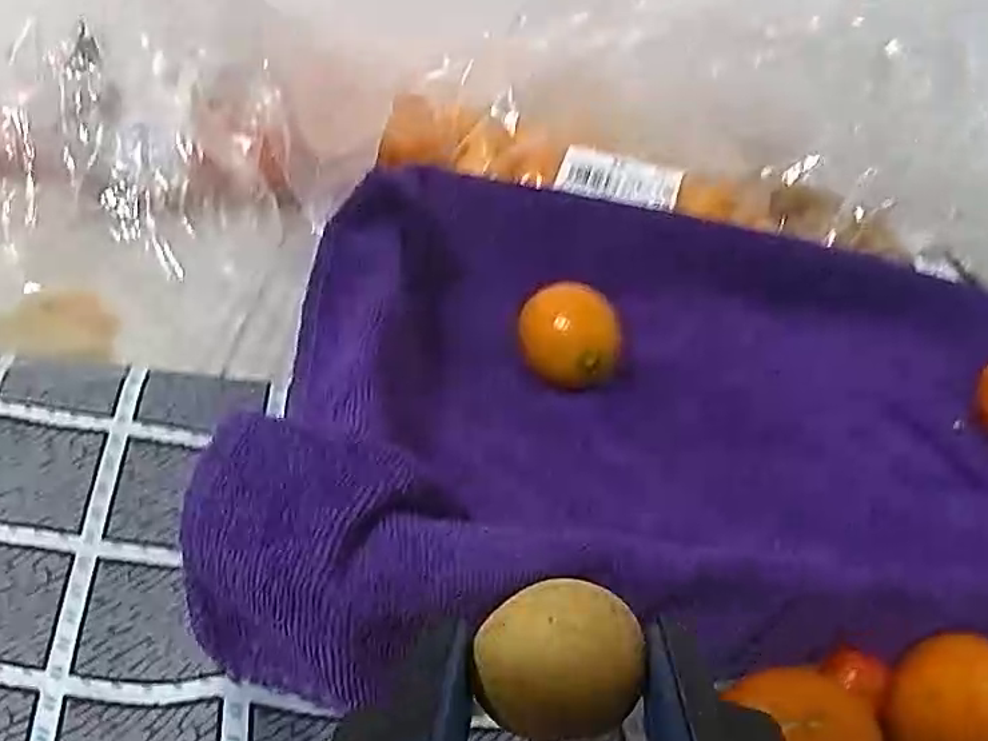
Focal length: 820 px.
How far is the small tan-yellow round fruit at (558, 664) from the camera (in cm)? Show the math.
Physical span ≈ 2.3 cm
Edge pixels: (542, 581), (573, 737)
Apparent span = √((573 − 542)² + (737 − 581)²) = 159 px
Depth = focal length × physical span ÷ apparent span = 820 × 2.3 ÷ 159 = 11.9 cm
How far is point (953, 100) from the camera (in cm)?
42.9
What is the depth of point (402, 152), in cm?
38.0
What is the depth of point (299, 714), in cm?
15.4
